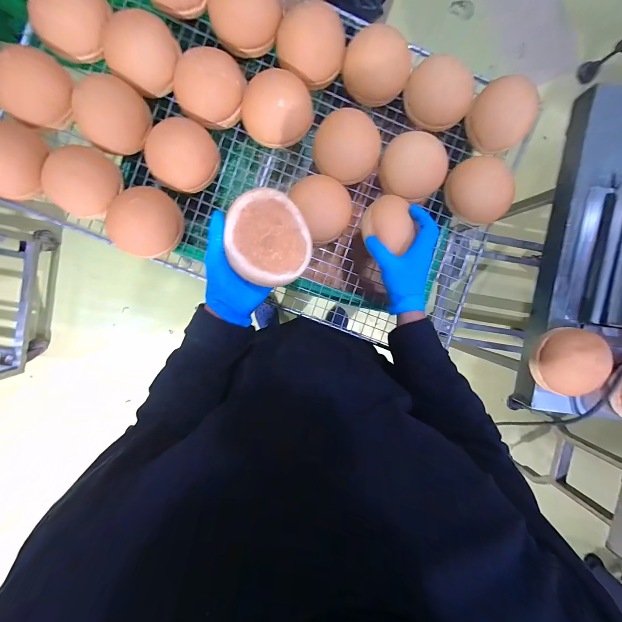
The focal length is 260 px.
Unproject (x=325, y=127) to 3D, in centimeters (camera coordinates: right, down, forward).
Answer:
(2.5, -31.1, 44.7)

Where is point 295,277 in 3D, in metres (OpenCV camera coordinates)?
(-0.020, -0.045, 0.351)

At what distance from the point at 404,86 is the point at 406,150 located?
117 millimetres

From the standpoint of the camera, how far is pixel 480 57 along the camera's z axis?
1.408m

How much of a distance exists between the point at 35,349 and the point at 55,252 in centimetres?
47.3

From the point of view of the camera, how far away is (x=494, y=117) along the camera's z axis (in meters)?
0.452

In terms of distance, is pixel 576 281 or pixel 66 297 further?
pixel 66 297

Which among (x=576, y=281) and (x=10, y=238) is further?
(x=10, y=238)

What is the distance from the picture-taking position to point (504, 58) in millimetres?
1365

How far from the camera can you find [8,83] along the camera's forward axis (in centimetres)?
38.5

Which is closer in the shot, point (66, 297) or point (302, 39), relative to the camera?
point (302, 39)

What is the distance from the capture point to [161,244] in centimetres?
45.3

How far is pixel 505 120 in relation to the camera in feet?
1.477

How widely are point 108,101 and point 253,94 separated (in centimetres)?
23.9

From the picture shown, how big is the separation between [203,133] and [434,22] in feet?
5.816

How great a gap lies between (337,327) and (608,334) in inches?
17.79

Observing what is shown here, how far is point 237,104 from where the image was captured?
0.446 meters

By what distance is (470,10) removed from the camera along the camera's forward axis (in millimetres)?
1319

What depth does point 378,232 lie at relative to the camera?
1.365 ft

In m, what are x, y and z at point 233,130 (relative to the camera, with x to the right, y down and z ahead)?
(-0.139, -0.325, 0.474)

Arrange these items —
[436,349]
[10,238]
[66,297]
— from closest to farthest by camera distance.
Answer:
[436,349]
[10,238]
[66,297]

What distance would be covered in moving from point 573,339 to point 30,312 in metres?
1.880

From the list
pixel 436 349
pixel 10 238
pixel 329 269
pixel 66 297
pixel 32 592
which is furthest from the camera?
pixel 66 297
